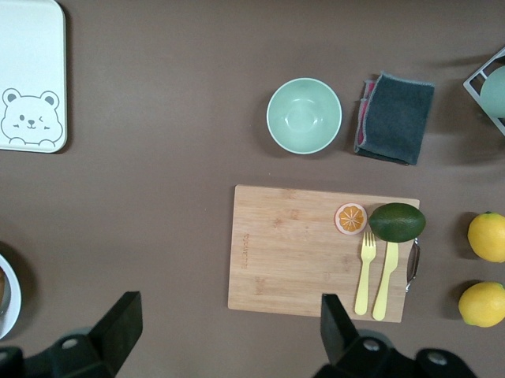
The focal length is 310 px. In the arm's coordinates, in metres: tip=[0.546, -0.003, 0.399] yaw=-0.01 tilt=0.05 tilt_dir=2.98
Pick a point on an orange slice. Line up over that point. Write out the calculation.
Orange slice: pixel (351, 216)
Going straight down, the gripper lands at: (257, 199)
Offset right in the picture: about 0.168 m
Offset up in the picture: about -0.031 m
Picture right, in the arm's axes = (cos(yaw), sin(yaw)) = (cos(-0.01), sin(-0.01)) = (1.000, -0.010)
Picture up, in the arm's axes = (-sin(yaw), cos(yaw)) = (0.010, 1.000)
Move = offset right * picture right + offset up * picture up = 0.168 * (1.000, -0.010) + (-0.031) * (0.010, 1.000) = (0.168, -0.033) m
Goal = tip + move = (0.546, -0.003) + (0.168, -0.033) = (0.714, -0.036) m
Distance to move = sqrt(0.168^2 + (-0.033)^2) = 0.171 m
Lined up to begin with (within 0.02 m)? 0.171 >= 0.02, so no
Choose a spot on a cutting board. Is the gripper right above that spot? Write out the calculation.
Cutting board: pixel (292, 256)
Going straight down, the gripper lands at: (257, 199)
Offset right in the picture: about 0.064 m
Offset up in the picture: about -0.106 m
Picture right, in the arm's axes = (cos(yaw), sin(yaw)) = (cos(-0.01), sin(-0.01)) = (1.000, -0.010)
Picture up, in the arm's axes = (-sin(yaw), cos(yaw)) = (0.010, 1.000)
Move = offset right * picture right + offset up * picture up = 0.064 * (1.000, -0.010) + (-0.106) * (0.010, 1.000) = (0.063, -0.107) m
Goal = tip + move = (0.546, -0.003) + (0.063, -0.107) = (0.609, -0.110) m
Distance to move = sqrt(0.063^2 + (-0.107)^2) = 0.124 m
Lined up (within 0.02 m)? 0.124 >= 0.02, so no
